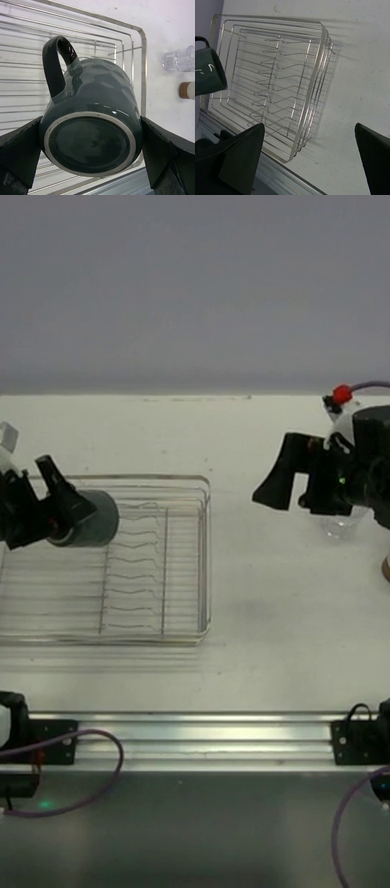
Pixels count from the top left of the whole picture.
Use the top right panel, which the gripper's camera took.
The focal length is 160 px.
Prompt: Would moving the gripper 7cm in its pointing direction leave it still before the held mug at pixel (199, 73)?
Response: yes

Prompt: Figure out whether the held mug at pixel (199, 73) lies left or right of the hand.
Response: Hmm, left.

